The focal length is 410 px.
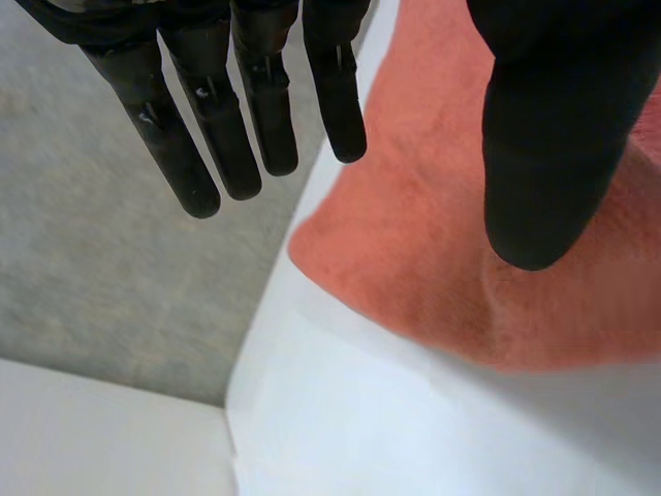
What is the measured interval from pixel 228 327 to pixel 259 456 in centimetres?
25.6

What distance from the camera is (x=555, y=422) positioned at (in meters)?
0.161

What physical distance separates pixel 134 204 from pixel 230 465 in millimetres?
373

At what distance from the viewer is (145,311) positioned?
0.596 meters

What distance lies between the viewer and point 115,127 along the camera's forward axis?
1.829 ft

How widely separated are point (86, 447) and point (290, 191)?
16.85 inches

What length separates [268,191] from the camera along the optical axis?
25.28 inches

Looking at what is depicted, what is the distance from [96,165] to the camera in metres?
0.554

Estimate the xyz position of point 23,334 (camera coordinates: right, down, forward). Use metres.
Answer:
(-0.418, 0.112, 0.544)

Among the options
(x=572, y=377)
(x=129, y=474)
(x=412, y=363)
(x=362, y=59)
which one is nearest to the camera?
(x=572, y=377)

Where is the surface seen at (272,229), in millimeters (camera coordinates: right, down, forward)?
(-95, -35, 651)

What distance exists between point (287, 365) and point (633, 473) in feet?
1.131

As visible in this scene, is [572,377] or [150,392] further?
[150,392]

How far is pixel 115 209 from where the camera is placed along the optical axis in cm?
56.8

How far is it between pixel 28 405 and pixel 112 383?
129mm

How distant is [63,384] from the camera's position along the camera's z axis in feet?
1.732

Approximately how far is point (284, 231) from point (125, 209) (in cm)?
23.4

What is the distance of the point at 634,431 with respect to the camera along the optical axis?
5.39 inches

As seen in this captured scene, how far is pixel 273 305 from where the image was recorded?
57.6 cm

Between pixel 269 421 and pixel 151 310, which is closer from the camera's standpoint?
pixel 269 421

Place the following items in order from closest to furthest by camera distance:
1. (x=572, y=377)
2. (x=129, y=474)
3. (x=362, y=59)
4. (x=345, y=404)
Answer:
(x=572, y=377) → (x=345, y=404) → (x=129, y=474) → (x=362, y=59)

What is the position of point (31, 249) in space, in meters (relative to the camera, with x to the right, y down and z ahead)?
(-0.401, -0.003, 0.537)

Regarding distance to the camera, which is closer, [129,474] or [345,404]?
[345,404]
